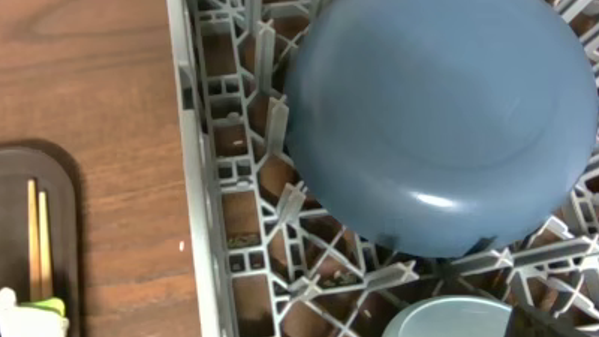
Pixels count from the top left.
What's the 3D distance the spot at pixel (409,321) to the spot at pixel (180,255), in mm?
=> approximately 165 millimetres
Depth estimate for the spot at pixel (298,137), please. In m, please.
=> approximately 0.307 metres
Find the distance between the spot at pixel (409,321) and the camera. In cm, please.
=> approximately 27.3 centimetres
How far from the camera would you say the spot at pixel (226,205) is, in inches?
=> approximately 13.9 inches
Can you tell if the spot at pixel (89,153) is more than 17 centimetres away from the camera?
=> yep
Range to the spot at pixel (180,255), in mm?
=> approximately 346 millimetres
